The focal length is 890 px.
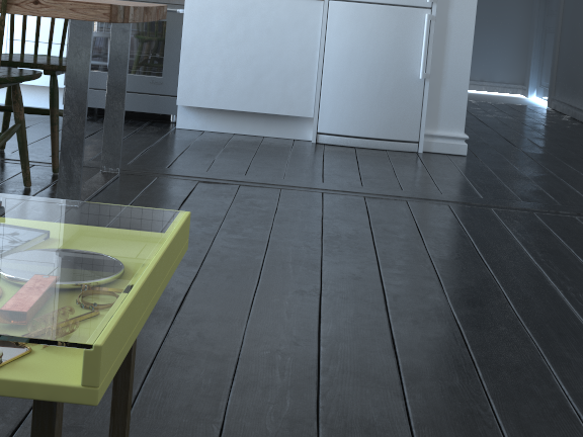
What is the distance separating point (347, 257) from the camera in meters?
2.84

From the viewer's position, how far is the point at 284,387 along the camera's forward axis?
1878 mm

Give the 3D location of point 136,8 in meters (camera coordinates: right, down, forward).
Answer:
(-0.57, -0.76, 3.17)

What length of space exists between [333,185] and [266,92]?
4.20ft

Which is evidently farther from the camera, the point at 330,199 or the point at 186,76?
the point at 186,76

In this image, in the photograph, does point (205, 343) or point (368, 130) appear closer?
point (205, 343)

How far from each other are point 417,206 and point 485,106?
15.4 feet

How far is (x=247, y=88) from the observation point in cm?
499

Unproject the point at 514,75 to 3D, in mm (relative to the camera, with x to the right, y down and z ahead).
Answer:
(2461, -1560, 9705)

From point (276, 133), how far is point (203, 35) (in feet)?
2.28

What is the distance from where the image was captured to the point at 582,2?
7645 millimetres

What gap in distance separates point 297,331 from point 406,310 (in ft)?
1.18

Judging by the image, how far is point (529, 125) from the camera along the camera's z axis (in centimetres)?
684

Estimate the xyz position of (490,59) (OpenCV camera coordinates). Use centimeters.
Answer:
(219, -174, 967)

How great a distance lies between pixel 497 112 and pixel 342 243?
16.4 feet

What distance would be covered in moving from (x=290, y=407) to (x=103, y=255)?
19.5ft

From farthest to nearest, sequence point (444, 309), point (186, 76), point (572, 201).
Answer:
point (186, 76) > point (572, 201) > point (444, 309)

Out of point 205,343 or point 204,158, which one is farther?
point 204,158

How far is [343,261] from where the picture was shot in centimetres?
279

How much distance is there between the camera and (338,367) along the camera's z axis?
2.00 meters

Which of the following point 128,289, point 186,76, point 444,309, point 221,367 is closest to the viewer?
point 221,367

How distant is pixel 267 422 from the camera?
68.1 inches

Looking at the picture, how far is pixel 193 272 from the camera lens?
8.34 ft
